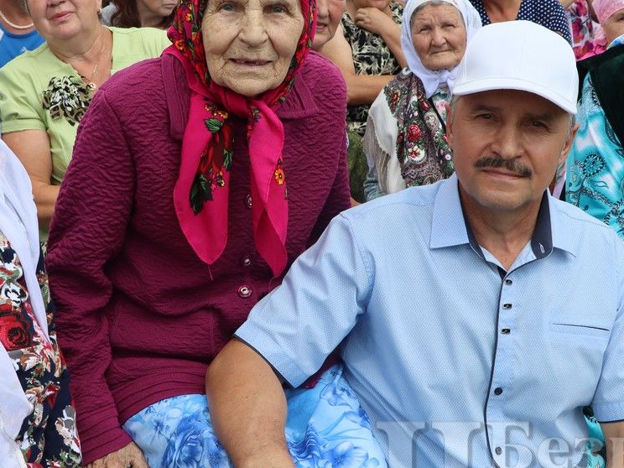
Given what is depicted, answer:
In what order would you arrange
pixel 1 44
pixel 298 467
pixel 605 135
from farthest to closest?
pixel 1 44
pixel 605 135
pixel 298 467

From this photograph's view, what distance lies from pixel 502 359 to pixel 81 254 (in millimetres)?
999

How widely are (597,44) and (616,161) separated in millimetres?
3276

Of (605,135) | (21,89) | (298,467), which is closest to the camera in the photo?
(298,467)

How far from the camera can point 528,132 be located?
6.71 ft

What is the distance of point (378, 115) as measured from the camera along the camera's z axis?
13.6ft

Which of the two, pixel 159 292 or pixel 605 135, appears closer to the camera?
pixel 159 292

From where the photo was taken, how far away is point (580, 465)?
2125mm

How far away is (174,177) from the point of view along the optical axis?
2237mm

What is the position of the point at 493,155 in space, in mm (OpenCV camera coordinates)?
(391, -169, 2050)

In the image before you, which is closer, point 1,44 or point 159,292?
point 159,292

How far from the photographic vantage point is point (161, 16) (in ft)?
15.5

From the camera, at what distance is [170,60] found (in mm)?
2307

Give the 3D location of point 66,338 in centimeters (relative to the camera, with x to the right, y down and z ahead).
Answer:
(-59, 25, 227)

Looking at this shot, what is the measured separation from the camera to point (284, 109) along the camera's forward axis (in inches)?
92.3

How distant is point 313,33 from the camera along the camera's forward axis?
2.36 metres

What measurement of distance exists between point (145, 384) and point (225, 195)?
49 cm

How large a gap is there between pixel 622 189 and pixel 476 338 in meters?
0.99

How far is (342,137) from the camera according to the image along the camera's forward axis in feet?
8.21

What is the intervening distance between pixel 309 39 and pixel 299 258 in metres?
0.56

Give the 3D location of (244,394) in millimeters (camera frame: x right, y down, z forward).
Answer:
(-143, 339, 2013)

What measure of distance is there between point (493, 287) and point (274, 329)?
1.60 ft

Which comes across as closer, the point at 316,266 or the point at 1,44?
the point at 316,266
